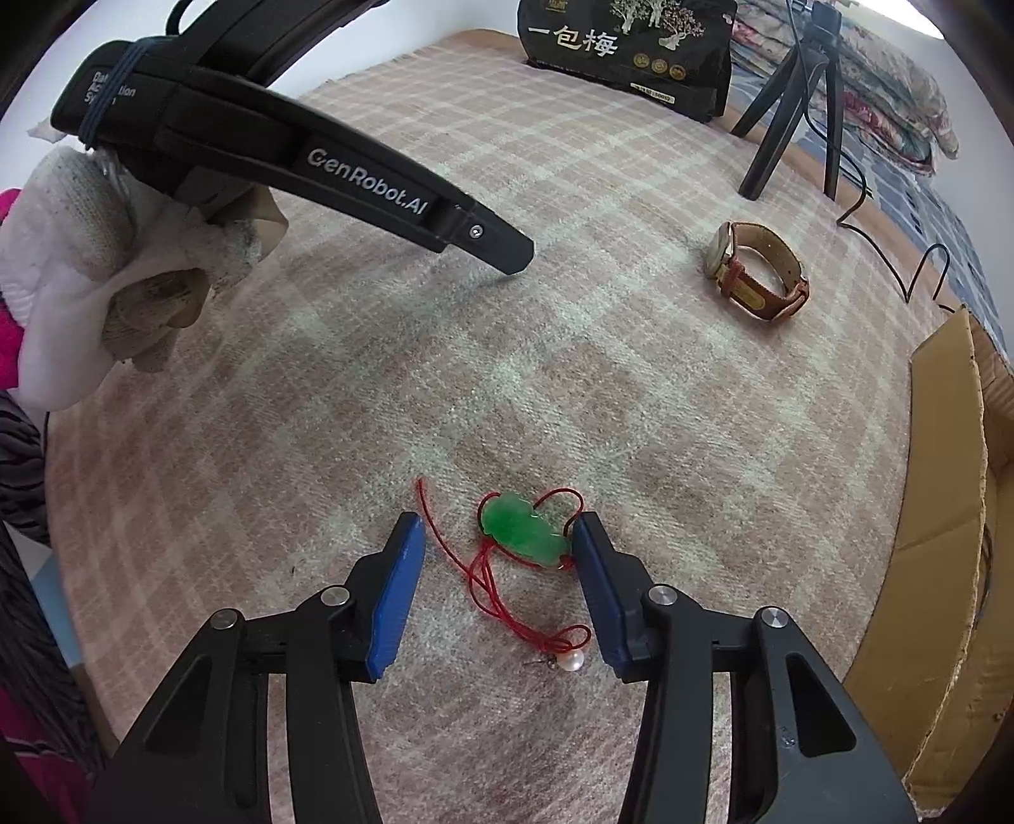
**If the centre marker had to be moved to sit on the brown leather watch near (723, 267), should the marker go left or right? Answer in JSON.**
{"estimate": "right"}

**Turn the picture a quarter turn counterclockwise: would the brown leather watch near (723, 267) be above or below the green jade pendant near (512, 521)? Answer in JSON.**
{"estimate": "above"}

